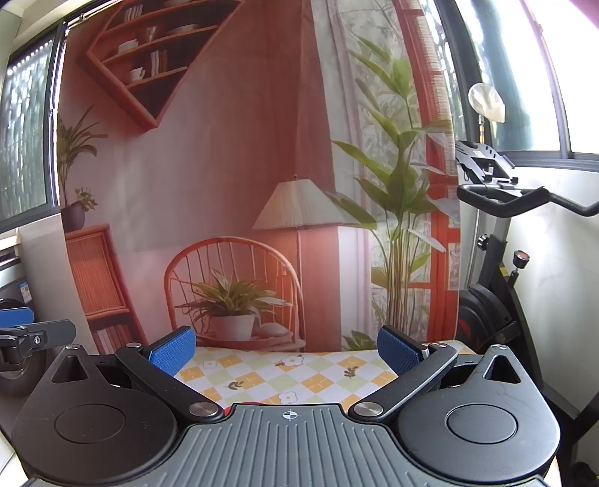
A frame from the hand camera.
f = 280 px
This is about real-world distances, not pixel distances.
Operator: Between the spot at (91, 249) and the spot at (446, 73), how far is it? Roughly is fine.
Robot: 174 centimeters
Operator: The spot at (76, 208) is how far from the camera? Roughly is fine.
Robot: 68 centimeters
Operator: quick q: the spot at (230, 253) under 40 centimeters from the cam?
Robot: no
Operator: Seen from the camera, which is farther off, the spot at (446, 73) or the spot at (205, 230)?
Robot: the spot at (446, 73)
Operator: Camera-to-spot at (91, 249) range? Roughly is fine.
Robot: 72 centimeters
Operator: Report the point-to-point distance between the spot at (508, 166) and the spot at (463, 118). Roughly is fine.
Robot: 52 centimeters
